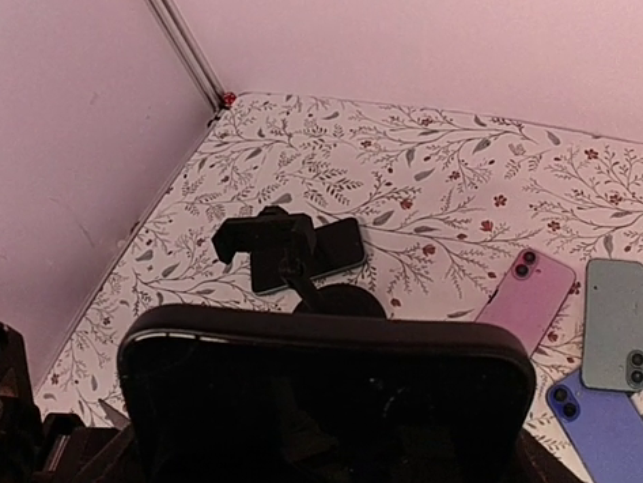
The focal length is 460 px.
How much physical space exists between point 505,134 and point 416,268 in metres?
0.232

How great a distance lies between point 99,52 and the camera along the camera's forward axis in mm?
623

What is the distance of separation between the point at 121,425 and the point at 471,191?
0.484m

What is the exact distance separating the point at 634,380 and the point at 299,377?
0.430 metres

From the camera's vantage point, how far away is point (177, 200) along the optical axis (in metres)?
0.707

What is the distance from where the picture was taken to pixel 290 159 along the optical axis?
67.8 centimetres

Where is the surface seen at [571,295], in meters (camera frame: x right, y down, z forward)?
(0.263, 0.061, 0.440)

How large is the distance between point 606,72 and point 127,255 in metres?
0.714

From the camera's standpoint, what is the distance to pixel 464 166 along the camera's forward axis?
0.573 meters

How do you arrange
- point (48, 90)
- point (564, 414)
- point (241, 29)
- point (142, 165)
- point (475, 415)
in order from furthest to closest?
point (142, 165), point (241, 29), point (48, 90), point (564, 414), point (475, 415)

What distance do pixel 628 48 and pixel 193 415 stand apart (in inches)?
21.90

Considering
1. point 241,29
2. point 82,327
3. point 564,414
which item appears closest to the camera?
point 564,414

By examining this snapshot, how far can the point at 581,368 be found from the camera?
15.33 inches

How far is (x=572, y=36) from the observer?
44.0 cm

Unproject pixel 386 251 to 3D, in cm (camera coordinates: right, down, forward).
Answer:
(7.7, 1.1, 54.3)

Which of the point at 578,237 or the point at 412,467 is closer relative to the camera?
the point at 412,467

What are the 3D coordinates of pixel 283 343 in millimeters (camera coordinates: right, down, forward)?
(-5, 15, 65)

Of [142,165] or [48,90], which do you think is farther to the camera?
[142,165]

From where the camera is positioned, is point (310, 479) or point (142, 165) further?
point (142, 165)

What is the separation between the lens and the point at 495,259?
1.616ft

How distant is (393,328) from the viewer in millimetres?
68

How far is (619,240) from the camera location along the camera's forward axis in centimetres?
45.0

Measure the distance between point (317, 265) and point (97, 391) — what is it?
34.3 cm
